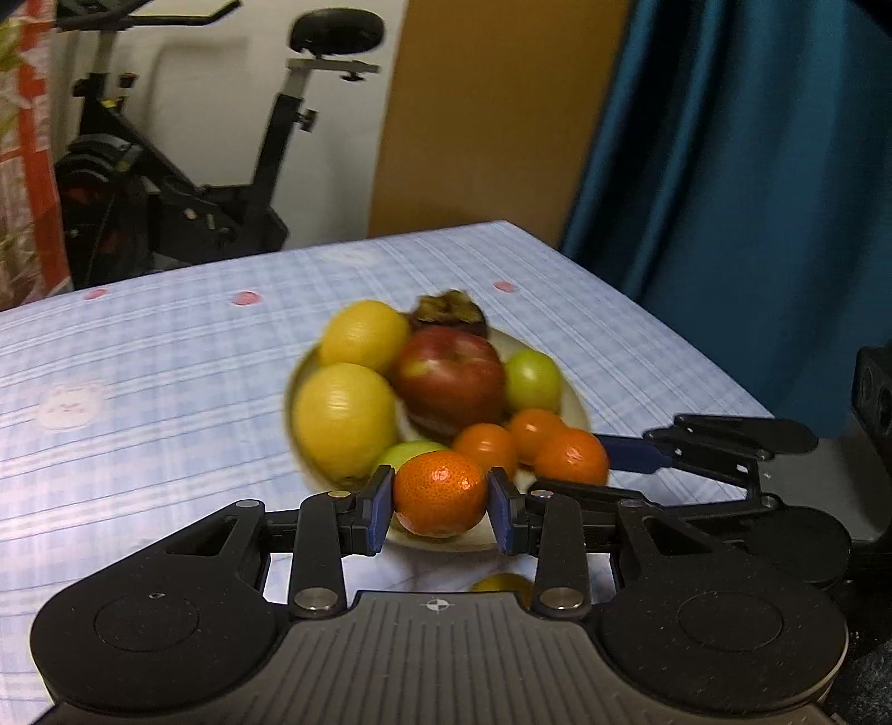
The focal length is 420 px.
Q1. Grasp planning: width of the yellow lemon located at x=345, y=409 (centimetres)?
A1. 5.7 centimeters

Q2. please estimate depth for the exercise bike
[centimetres]
A2. 80.4 centimeters

